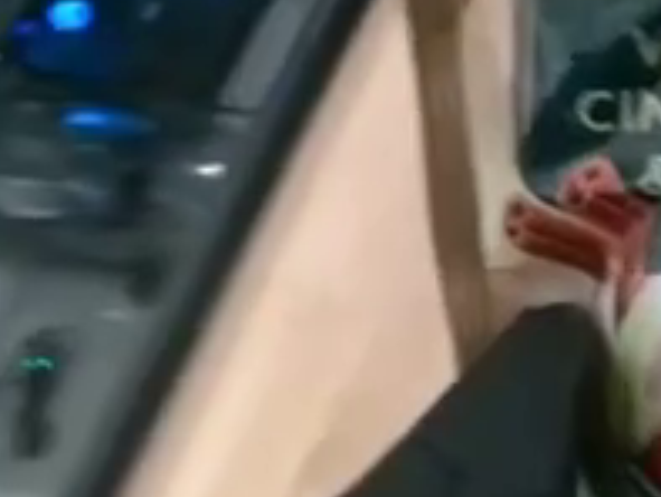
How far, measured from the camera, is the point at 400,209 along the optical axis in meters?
0.439

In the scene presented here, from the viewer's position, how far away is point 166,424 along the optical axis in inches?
20.32

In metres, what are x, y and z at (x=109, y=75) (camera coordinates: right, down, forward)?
(-0.471, -0.381, 2.462)

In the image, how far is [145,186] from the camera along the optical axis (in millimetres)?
1896

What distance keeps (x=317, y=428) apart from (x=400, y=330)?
5.2 centimetres

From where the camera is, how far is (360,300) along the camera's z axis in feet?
1.438

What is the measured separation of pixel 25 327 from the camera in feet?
9.433

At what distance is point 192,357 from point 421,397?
16.2 centimetres

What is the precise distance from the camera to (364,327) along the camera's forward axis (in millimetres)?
430

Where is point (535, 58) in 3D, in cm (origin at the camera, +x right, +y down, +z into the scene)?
(1.9, -1.8, 10.1)

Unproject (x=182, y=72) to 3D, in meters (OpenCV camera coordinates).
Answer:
(-0.324, -0.402, 2.529)

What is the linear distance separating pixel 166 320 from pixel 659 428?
0.451 metres

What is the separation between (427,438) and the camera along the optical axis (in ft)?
0.249

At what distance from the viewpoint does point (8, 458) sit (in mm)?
2673

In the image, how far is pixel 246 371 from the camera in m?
0.482
